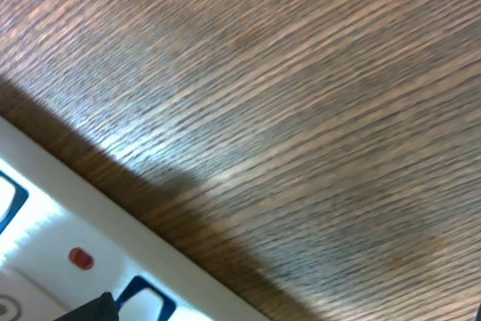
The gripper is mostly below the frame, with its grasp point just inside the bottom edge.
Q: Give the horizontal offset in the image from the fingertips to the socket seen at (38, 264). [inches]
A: Probably 2.9 in left.
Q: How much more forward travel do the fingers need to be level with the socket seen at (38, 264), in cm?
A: About 1.5 cm.
